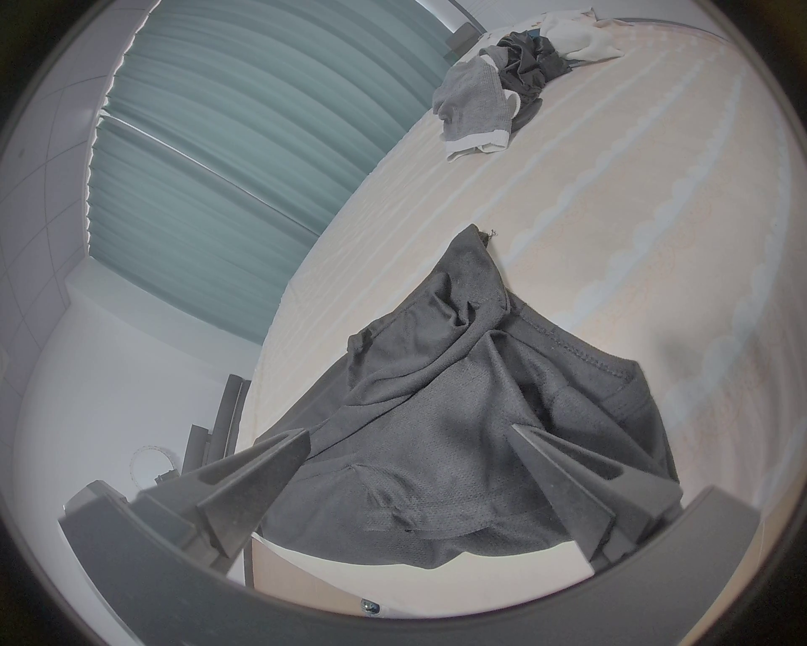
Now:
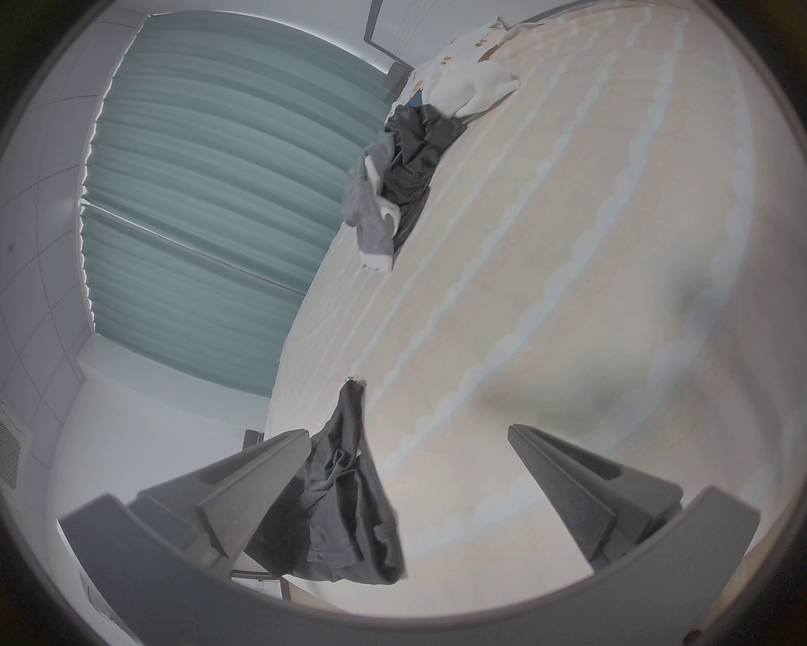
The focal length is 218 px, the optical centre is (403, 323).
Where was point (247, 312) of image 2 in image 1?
[252, 247]
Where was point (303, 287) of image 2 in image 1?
[319, 226]
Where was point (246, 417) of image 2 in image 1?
[232, 361]
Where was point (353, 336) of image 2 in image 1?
[443, 211]
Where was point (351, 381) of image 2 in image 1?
[472, 230]
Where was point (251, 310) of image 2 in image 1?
[257, 245]
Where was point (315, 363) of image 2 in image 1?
[354, 268]
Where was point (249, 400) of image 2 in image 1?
[238, 344]
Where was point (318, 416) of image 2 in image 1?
[366, 315]
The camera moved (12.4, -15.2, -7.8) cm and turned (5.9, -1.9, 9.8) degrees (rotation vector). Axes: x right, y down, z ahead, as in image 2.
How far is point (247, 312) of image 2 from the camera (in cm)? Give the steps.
Same point in image 1: (252, 247)
Lens distortion: too large to triangulate
Estimated depth ≈ 169.7 cm
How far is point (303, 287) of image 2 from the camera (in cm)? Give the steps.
Same point in image 1: (319, 226)
Lens distortion: too large to triangulate
Estimated depth ≈ 172.0 cm
